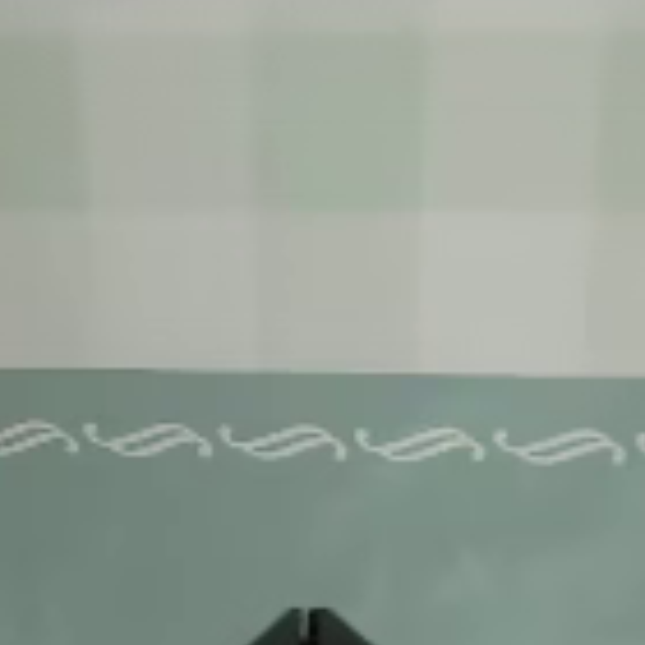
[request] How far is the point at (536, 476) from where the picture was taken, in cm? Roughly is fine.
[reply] 28
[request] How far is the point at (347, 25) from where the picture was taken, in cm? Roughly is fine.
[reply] 25
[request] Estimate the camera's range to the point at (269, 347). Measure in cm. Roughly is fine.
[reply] 27
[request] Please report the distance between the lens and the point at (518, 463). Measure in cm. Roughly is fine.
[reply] 28
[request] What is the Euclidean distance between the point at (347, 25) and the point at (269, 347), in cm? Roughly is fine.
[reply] 8
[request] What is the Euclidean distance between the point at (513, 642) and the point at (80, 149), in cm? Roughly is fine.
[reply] 18
